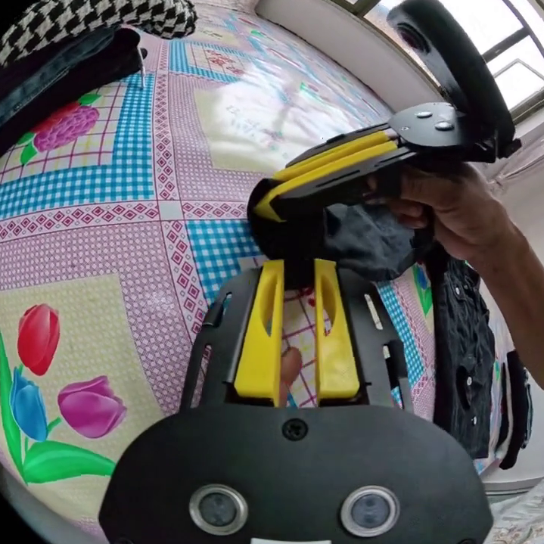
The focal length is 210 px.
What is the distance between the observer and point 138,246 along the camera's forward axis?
160mm

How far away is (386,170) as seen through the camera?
0.360 feet

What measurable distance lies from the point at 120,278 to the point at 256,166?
199mm

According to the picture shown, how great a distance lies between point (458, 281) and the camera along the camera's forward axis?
45.9 cm

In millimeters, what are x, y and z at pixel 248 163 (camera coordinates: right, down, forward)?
(-32, -136, 248)

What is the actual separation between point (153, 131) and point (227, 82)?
8.70 inches

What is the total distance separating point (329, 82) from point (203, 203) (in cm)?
87.4

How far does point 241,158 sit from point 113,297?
0.21 m

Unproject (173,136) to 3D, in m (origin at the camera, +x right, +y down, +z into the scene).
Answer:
(-0.121, -0.157, 0.210)

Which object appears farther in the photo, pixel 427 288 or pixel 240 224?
pixel 427 288

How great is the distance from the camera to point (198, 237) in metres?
0.19

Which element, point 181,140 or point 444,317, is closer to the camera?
point 181,140

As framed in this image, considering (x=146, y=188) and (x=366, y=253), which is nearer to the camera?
(x=146, y=188)

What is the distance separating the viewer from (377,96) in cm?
115.5

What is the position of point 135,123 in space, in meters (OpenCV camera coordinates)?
(-0.170, -0.171, 0.190)

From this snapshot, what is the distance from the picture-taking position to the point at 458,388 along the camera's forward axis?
0.912 feet

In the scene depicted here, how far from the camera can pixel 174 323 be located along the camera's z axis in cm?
15.5

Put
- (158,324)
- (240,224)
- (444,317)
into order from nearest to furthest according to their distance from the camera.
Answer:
(158,324) < (240,224) < (444,317)

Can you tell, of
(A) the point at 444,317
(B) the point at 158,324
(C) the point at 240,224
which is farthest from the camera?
(A) the point at 444,317

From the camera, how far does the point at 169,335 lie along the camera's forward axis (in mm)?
149

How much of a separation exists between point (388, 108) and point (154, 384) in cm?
186.0

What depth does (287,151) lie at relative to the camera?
29.4 cm

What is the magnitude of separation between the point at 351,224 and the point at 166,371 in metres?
0.27
